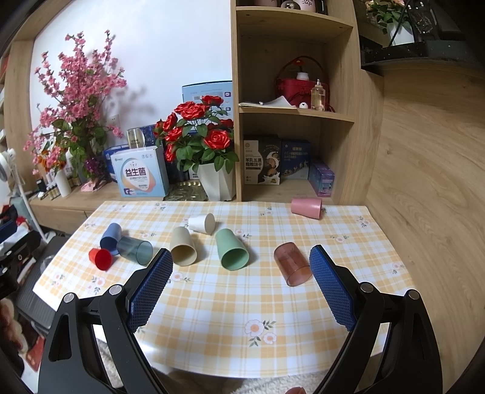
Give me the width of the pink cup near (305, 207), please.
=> Around 6.3 centimetres.
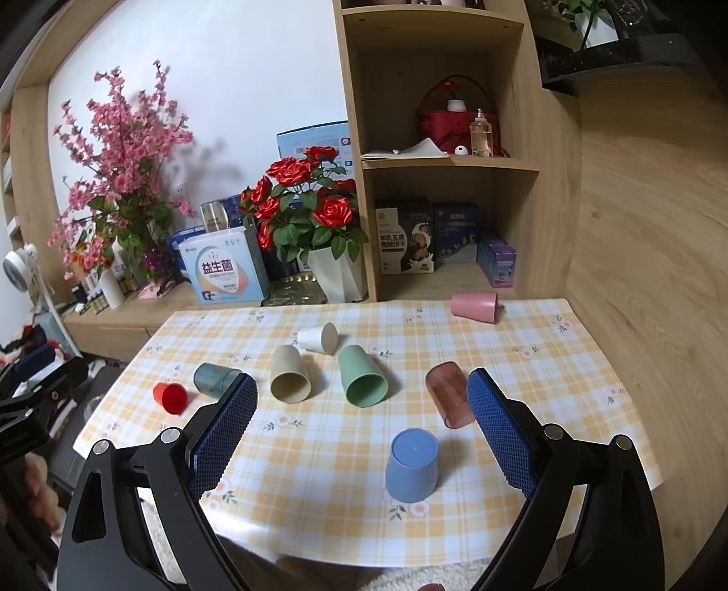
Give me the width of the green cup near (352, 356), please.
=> Around 6.5 centimetres.
